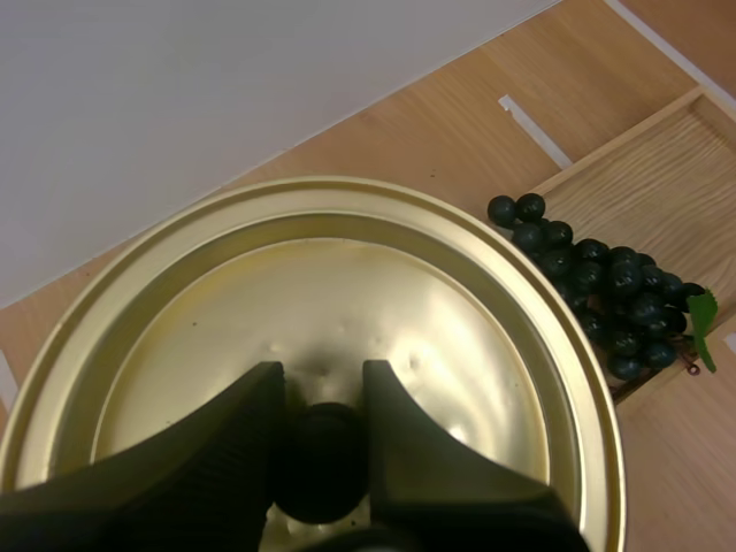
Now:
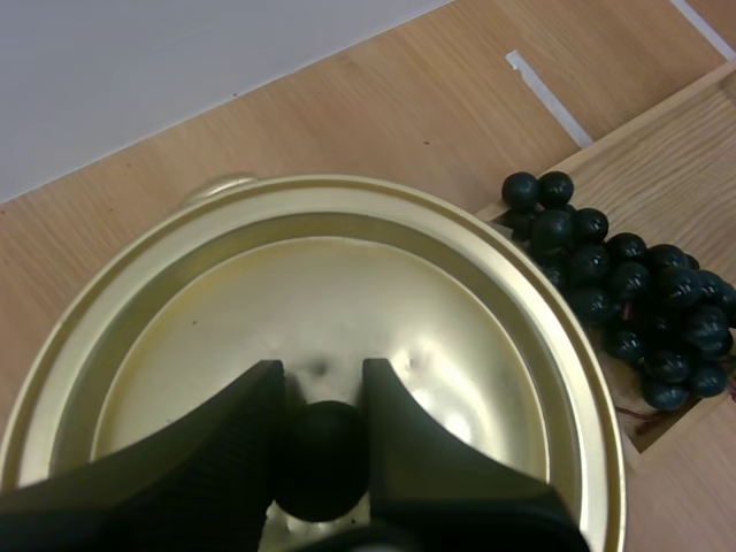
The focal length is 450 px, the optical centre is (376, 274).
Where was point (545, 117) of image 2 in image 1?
[532, 148]
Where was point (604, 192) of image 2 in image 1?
[582, 206]
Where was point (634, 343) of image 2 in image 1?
[594, 325]
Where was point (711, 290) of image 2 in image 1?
[654, 280]
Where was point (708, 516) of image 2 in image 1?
[674, 470]
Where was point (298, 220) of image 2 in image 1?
moved
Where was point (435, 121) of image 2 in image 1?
[439, 158]
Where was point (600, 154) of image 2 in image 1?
[575, 176]
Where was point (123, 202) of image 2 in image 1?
hidden
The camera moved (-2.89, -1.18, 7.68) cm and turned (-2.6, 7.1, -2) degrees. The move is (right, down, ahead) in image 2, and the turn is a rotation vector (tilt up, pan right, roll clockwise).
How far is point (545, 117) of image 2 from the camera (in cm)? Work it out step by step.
Same point in image 1: (532, 148)
Lens distortion: small
Without the rotation = (532, 148) rotated by (2.6, -7.1, 2) degrees = (478, 135)
Disparity in x = 478 − 545 = -67 px
Pixels from centre = 478 − 376 = 102 px
Depth = (focal length × move right − pixels from centre × move ahead) ÷ disparity = (450 × (-2.89) − 102 × 7.68) ÷ (-67) = (-1300.5 − 783.36) ÷ (-67) = -2083.86 ÷ (-67) = 31.1 cm
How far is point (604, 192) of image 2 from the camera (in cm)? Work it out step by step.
Same point in image 1: (582, 206)
Lens distortion: small
Without the rotation = (582, 206) rotated by (2.6, -7.1, 2) degrees = (522, 195)
Disparity in x = 522 − 604 = -82 px
Pixels from centre = 522 − 376 = 146 px
Depth = (focal length × move right − pixels from centre × move ahead) ÷ disparity = (450 × (-2.89) − 146 × 7.68) ÷ (-82) = (-1300.5 − 1121.28) ÷ (-82) = -2421.78 ÷ (-82) = 29.5 cm
